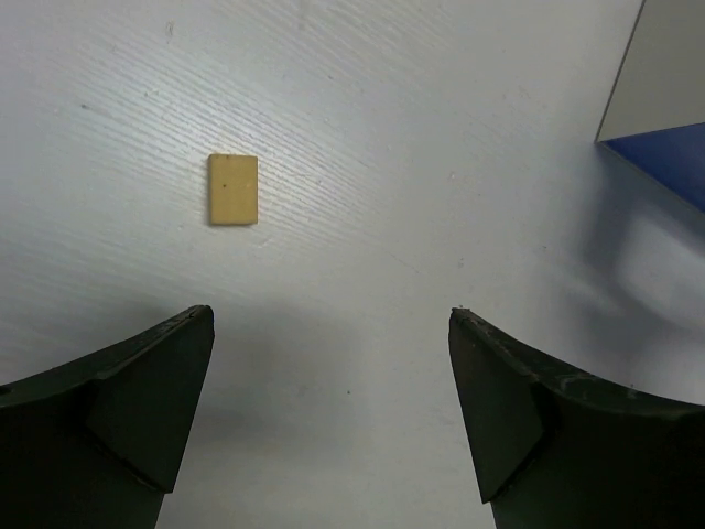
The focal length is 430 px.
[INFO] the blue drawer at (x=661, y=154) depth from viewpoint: 28.7 cm
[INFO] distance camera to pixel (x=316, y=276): 23.5 cm
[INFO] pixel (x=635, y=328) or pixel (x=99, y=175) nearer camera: pixel (x=99, y=175)
